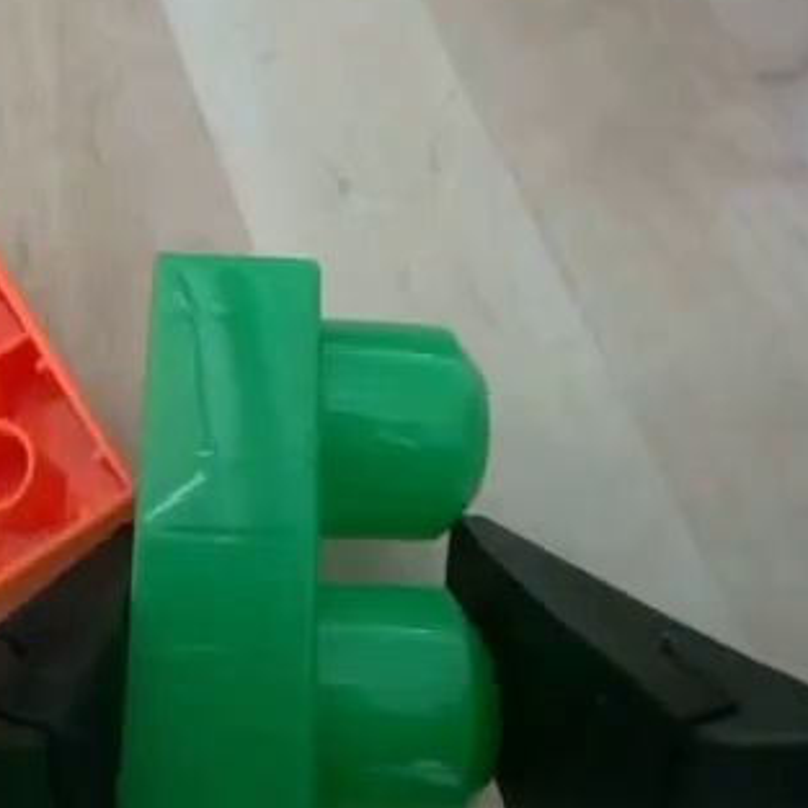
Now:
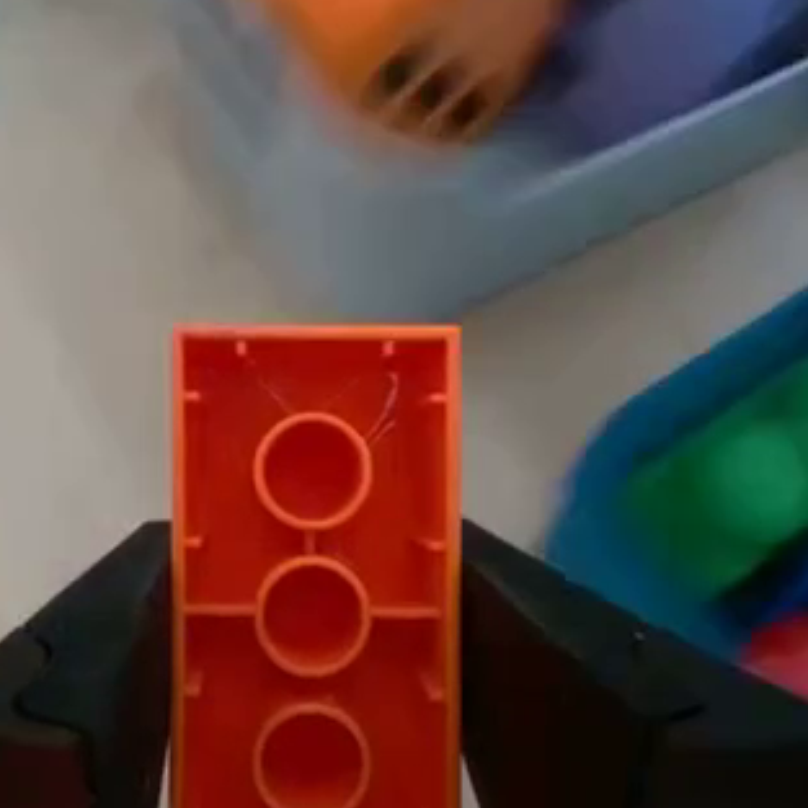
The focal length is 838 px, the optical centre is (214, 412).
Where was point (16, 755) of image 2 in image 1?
on the gripper
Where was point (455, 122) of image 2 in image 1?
out of view
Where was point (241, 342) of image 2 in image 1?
moved
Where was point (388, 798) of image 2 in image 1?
moved
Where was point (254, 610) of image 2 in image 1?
moved
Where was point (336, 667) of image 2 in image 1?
moved
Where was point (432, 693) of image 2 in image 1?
on the gripper
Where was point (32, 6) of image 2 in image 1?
out of view
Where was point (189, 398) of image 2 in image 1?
moved
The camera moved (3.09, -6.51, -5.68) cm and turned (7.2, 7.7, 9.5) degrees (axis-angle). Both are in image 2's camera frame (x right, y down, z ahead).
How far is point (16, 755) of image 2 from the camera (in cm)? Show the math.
Match in image 1: it moves with the camera, so can't triangulate
Depth ≈ 4.6 cm
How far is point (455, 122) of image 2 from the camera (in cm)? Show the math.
Match in image 1: out of view, so can't triangulate
Depth ≈ 23.9 cm
